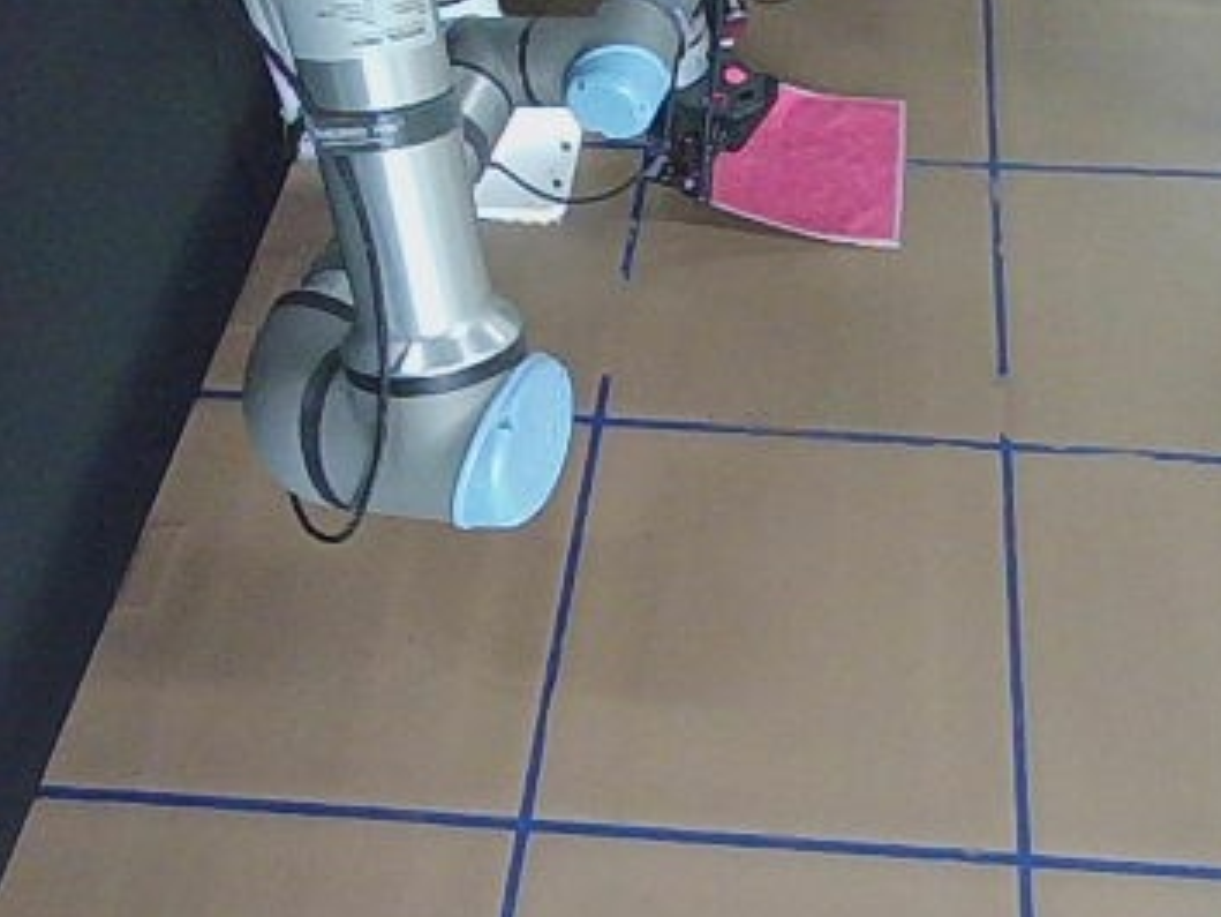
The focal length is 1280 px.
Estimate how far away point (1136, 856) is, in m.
1.005
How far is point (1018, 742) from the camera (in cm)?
106.0
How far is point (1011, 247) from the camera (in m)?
1.393
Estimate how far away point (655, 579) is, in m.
1.152
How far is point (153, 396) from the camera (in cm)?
137.6
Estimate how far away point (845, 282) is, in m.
1.361
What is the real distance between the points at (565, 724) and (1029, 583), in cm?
42.7
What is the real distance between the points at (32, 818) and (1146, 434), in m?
1.032
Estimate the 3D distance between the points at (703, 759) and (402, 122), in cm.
57.2
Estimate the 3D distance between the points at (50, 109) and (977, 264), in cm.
89.8
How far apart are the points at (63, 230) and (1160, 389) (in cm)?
104.9
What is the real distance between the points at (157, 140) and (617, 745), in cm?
81.1
